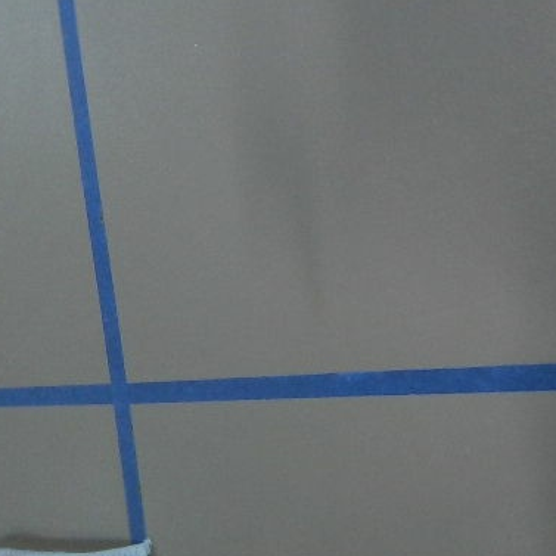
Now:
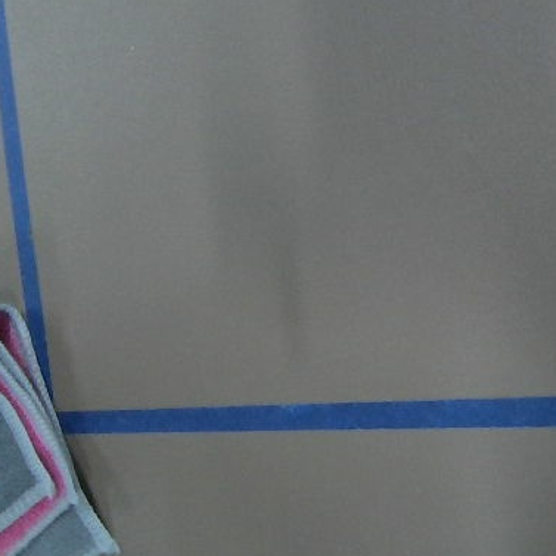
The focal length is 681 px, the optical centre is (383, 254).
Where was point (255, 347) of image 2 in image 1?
[313, 320]
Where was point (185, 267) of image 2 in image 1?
[246, 247]
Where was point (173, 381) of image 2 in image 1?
[236, 353]
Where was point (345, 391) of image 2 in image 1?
[398, 360]
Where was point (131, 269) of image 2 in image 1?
[196, 249]
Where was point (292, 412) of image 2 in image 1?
[348, 380]
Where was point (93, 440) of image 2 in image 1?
[162, 408]
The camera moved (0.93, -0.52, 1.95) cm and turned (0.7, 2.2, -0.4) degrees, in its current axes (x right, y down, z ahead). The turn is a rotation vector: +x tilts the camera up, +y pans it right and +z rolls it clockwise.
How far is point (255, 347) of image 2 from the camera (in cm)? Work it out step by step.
Match in image 1: (313, 320)
Lens distortion: small
Without the rotation = (313, 320) rotated by (-0.7, -2.2, 0.4) degrees = (286, 328)
Parallax in x = 286 - 255 = 31 px
Pixels from centre = 286 - 383 = -97 px
Depth = (focal length * move right - pixels from centre * move ahead) / parallax = (681 * 0.93 - (-97) * 1.95) / 31 = (633.33 - (-189.15)) / 31 = 822.48 / 31 = 26.5 cm
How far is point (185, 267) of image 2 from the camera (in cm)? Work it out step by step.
Match in image 1: (246, 247)
Lens distortion: small
Without the rotation = (246, 247) rotated by (-0.7, -2.2, 0.4) degrees = (219, 254)
Parallax in x = 219 - 185 = 34 px
Pixels from centre = 219 - 383 = -164 px
Depth = (focal length * move right - pixels from centre * move ahead) / parallax = (681 * 0.93 - (-164) * 1.95) / 34 = (633.33 - (-319.8)) / 34 = 953.13 / 34 = 28.0 cm
